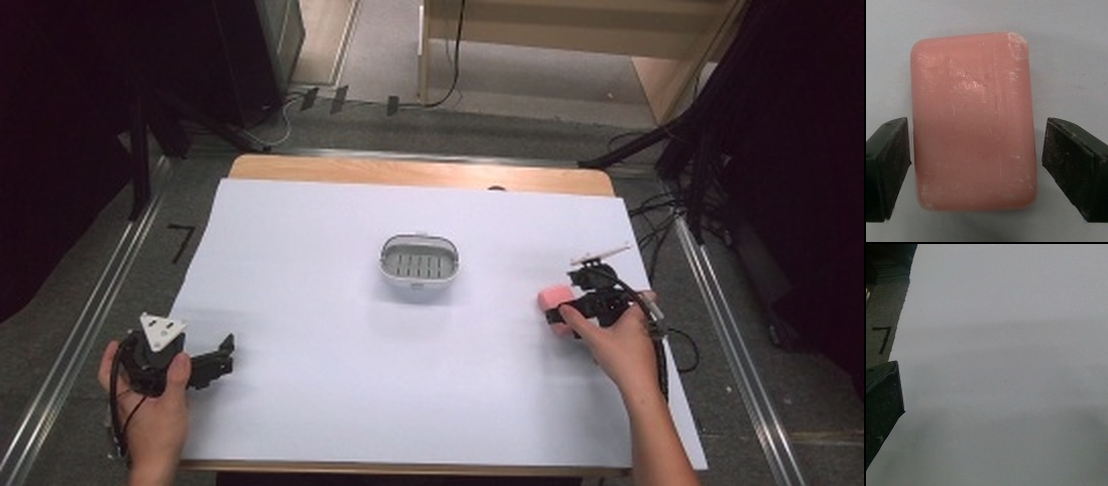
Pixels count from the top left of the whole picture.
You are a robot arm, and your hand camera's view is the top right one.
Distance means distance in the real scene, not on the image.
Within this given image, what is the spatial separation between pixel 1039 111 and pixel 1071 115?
0.016 metres

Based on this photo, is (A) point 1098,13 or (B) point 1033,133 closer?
(B) point 1033,133

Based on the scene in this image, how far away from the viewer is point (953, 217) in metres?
0.115

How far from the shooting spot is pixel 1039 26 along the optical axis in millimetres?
121

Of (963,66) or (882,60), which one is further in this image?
(882,60)

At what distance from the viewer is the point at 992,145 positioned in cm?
8.8

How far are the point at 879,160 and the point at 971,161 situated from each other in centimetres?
3.6

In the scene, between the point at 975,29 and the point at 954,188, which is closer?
the point at 954,188

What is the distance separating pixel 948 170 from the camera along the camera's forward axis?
8.7 cm

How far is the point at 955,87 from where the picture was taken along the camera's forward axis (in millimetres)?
87

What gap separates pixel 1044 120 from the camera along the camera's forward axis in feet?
0.391

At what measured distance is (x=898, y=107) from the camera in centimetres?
11.6

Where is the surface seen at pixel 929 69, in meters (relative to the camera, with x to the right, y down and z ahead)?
(-0.023, -0.021, 0.087)

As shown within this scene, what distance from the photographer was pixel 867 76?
116mm

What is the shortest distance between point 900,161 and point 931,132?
0.016 m

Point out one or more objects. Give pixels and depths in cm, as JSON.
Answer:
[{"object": "pink soap bar", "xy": [975, 121], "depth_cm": 8.8}]

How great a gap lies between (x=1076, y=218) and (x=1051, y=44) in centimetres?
9.1

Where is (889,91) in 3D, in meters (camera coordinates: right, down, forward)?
(-0.054, -0.017, 0.116)
